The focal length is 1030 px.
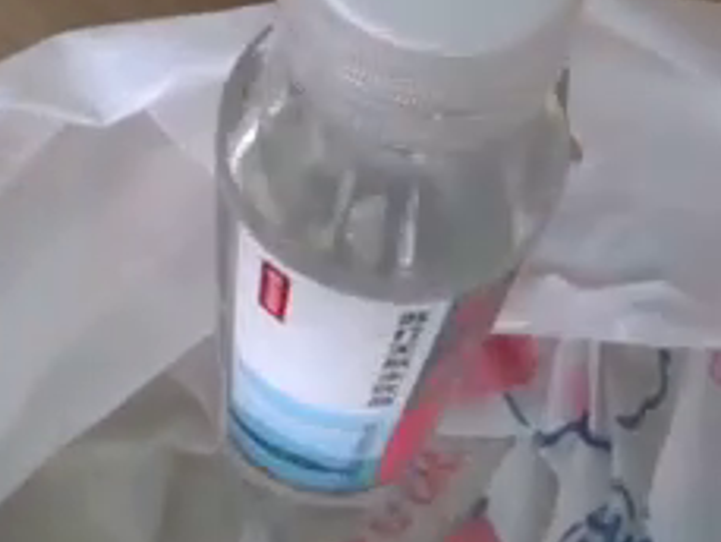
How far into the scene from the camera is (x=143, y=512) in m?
0.28

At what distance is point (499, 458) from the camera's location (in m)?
0.29

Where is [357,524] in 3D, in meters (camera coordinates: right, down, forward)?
(-0.001, 0.069, 0.287)

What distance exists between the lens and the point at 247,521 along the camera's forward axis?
28.6cm

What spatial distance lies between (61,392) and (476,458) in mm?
114

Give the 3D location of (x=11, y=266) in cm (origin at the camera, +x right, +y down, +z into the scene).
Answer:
(-8.8, -0.1, 25.5)

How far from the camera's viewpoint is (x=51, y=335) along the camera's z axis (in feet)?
0.89

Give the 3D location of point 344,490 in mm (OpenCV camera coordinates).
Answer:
(-5, 58, 280)

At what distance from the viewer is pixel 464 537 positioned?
282 millimetres

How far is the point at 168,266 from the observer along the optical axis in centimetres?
28.1

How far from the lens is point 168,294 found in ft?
0.93

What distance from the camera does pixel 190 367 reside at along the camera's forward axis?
0.966ft

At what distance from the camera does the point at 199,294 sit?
0.28 meters
